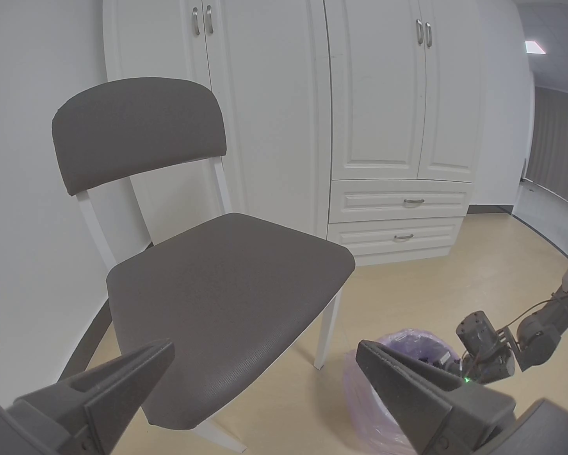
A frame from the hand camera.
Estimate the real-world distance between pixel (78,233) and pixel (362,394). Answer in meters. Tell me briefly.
Straight-line distance, pixel (78,233) to pixel (362,394): 1.050 metres.
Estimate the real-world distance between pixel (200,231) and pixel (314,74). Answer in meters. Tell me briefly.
Straight-line distance, pixel (200,231) to pixel (314,74): 0.617 metres.
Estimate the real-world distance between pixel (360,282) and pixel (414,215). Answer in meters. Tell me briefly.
Straight-line distance, pixel (360,282) to pixel (414,215): 0.401 metres.
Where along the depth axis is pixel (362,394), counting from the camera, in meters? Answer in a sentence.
The camera sees pixel (362,394) at a depth of 0.324 metres.
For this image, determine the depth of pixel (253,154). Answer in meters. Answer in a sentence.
The camera depth at pixel (253,154) is 0.699 metres.
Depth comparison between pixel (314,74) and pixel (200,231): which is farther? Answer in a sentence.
Depth comparison of pixel (314,74) and pixel (200,231): the farther is pixel (314,74).
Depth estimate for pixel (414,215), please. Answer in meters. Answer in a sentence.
Pixel (414,215) appears at a camera distance of 0.862 metres.
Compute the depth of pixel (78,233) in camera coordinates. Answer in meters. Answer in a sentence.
The camera is separated from pixel (78,233) by 0.557 metres.
